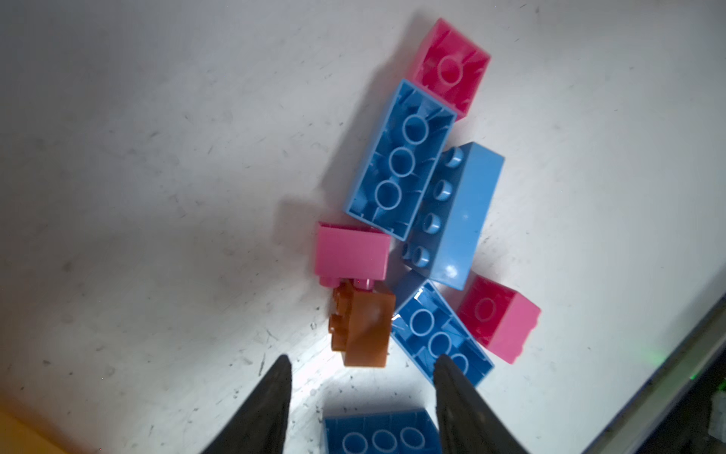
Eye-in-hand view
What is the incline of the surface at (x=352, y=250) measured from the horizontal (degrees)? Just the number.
2
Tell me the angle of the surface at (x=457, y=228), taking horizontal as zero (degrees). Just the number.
0
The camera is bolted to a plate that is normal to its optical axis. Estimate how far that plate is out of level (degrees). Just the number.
14
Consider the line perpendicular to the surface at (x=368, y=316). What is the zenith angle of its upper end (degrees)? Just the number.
3
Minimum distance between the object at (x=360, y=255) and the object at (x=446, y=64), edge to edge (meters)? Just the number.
0.07
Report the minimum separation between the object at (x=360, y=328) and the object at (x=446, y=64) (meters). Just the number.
0.08
